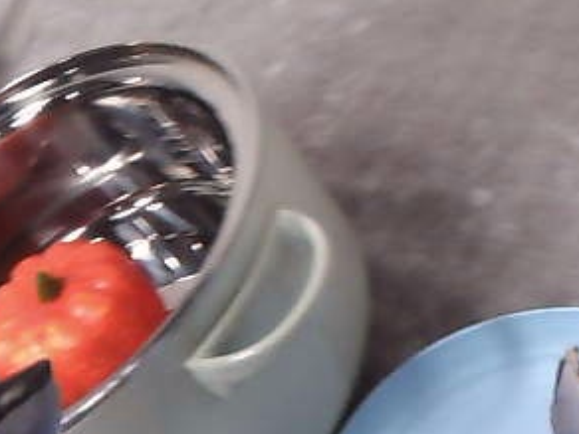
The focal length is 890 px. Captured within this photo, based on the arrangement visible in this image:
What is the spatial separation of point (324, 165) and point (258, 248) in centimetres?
20.6

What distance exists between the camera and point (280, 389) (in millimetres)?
341

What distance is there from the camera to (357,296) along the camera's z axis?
390mm

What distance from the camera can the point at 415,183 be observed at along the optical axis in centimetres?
48.7

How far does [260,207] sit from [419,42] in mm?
269

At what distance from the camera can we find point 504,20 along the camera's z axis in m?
0.540

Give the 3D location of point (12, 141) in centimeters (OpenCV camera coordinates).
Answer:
(-13.7, -3.8, 44.8)

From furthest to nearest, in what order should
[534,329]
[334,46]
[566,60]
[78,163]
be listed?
[334,46] > [566,60] > [78,163] > [534,329]

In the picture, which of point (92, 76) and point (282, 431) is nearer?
point (282, 431)

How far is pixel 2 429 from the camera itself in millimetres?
112

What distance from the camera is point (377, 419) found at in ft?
1.259

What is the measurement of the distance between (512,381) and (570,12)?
244 millimetres

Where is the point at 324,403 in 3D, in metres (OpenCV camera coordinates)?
(0.014, 0.076, 0.365)

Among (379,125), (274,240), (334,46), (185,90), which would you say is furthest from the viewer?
(334,46)

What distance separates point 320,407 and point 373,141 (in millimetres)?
205

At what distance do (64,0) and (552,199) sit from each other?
561 mm

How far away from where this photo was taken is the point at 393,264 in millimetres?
457

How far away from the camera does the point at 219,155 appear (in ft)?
1.348

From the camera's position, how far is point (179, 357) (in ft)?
1.021

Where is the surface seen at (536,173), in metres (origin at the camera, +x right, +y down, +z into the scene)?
(0.126, -0.022, 0.454)

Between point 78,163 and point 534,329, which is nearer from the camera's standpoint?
point 534,329

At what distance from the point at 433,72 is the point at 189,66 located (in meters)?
0.192

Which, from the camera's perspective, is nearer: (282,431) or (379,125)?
(282,431)
